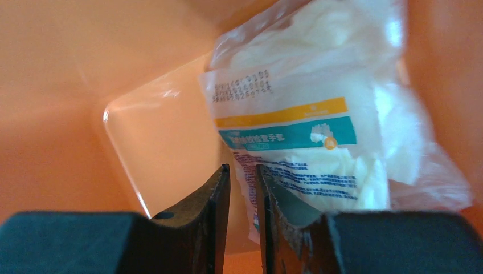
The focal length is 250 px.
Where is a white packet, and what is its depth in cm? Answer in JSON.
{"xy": [292, 107], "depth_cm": 10.7}
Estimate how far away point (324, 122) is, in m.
0.103
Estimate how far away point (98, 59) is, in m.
0.120
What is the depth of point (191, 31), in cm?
12.6
